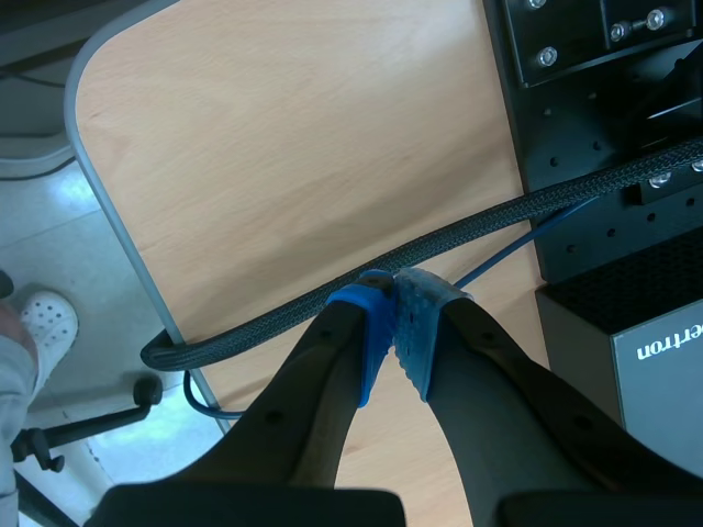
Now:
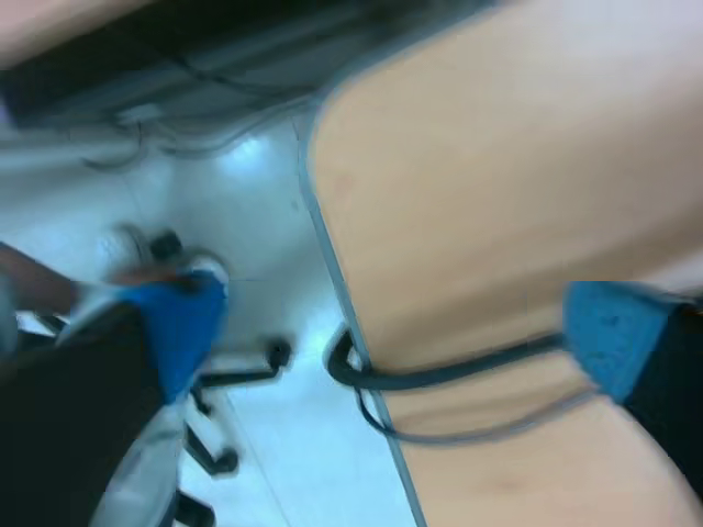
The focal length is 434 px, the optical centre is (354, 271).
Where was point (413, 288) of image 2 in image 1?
[212, 253]
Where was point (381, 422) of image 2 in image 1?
[206, 403]
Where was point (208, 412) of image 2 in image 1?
[57, 465]
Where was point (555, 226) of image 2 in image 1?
[336, 176]
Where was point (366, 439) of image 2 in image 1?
hidden
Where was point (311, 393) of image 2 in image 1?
[190, 428]
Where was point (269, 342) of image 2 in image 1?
[135, 381]
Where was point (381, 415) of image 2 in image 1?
[206, 396]
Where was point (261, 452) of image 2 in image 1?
hidden
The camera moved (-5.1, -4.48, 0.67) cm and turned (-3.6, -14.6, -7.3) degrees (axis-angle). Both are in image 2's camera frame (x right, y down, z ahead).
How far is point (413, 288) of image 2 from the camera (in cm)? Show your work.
In image 1: (212, 253)
Lens distortion: small
Without the rotation = (212, 253) rotated by (3.6, 14.6, 7.3) degrees = (332, 217)
Parallax in x = 332 - 413 = -81 px
Pixels from centre = 332 - 354 = -22 px
Depth = (focal length * move right - pixels from centre * move ahead) / parallax = (434 * (-5.1) - (-22) * 0.67) / (-81) = (-2213.4 - (-14.74)) / (-81) = -2198.66 / (-81) = 27.1 cm
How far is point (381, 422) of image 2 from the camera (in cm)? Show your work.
In image 1: (206, 403)
Lens distortion: small
Without the rotation = (206, 403) rotated by (3.6, 14.6, 7.3) degrees = (310, 356)
Parallax in x = 310 - 381 = -71 px
Pixels from centre = 310 - 354 = -44 px
Depth = (focal length * move right - pixels from centre * move ahead) / parallax = (434 * (-5.1) - (-44) * 0.67) / (-71) = (-2213.4 - (-29.48)) / (-71) = -2183.92 / (-71) = 30.8 cm
